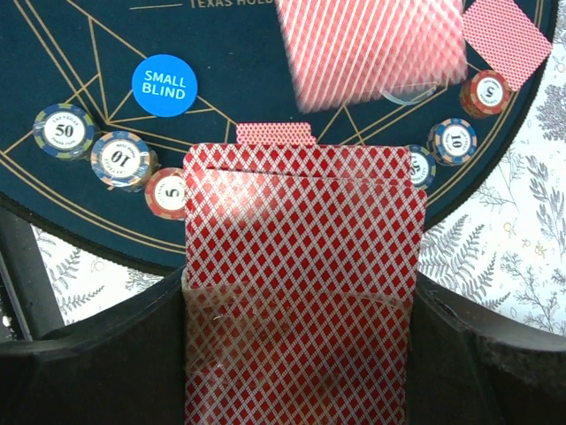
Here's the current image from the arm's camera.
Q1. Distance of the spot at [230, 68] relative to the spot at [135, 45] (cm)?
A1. 7.6 centimetres

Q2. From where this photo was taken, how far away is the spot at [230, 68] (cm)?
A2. 32.1 centimetres

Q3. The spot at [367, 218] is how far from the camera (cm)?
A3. 10.5 centimetres

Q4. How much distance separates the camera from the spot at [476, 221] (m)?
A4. 0.355 metres

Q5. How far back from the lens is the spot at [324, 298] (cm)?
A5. 10.6 centimetres

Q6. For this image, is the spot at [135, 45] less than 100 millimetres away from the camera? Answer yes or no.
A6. no

